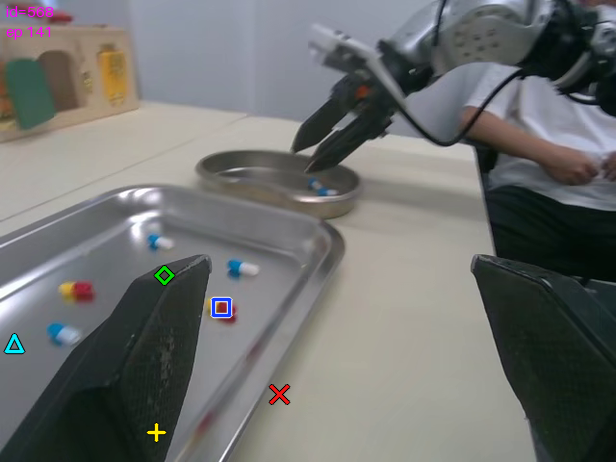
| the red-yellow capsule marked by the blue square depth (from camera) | 22.5 cm. |
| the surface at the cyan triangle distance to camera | 19.8 cm. |
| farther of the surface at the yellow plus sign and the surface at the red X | The surface at the red X. |
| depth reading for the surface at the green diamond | 8.0 cm. |
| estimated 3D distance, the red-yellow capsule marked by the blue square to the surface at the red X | 6.6 cm. |
